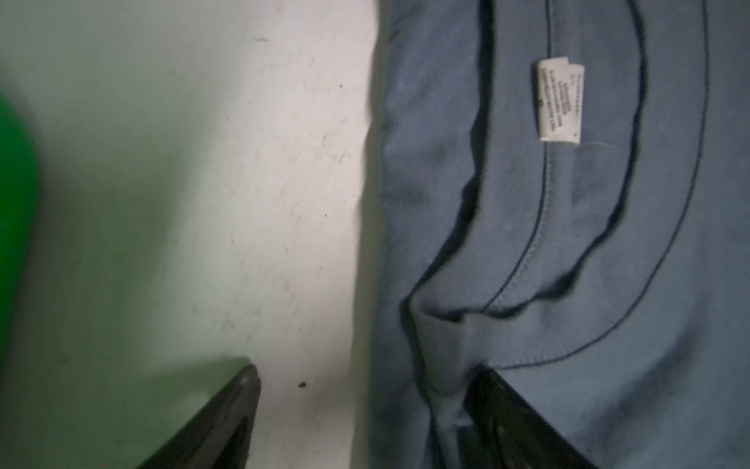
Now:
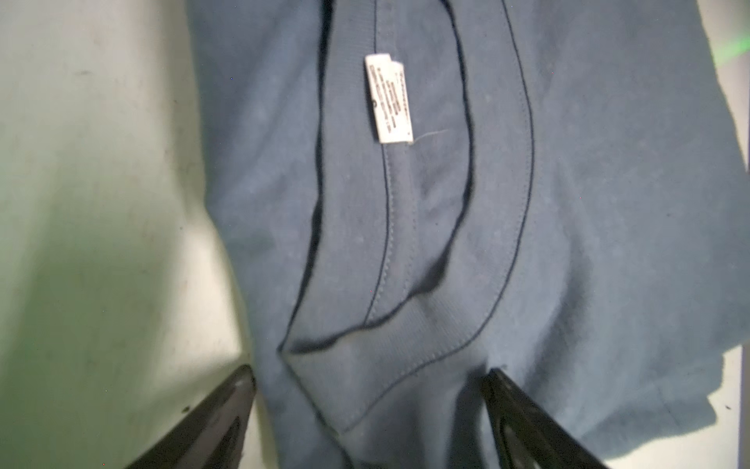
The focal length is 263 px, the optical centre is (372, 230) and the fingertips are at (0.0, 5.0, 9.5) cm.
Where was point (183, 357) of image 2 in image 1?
[307, 337]
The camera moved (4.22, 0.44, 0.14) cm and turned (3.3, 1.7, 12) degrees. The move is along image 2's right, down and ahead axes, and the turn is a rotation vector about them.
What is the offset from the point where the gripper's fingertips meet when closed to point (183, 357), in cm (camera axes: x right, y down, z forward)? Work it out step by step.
In image 1: (307, 337)
Lens distortion: small
With the camera's turn undone = (307, 337) rotated by (-3.3, -1.7, -12) degrees = (323, 368)
Parallax in x = 323 - 183 = 140 px
Pixels from centre = 323 - 372 = -49 px
Depth = (focal length * move right - pixels from centre * move ahead) / parallax = (263 * 4.22 - (-49) * 0.14) / 140 = (1109.86 - (-6.86)) / 140 = 1116.72 / 140 = 8.0 cm
Right of the camera ≈ -5.7 cm
Down from the camera ≈ 3.6 cm
From the fingertips = (right, down, depth) - fingertips = (-5.7, 3.6, 8.0) - (0.0, 5.0, 9.5) = (-5.7, -1.4, -1.5) cm
Between the fingers? no
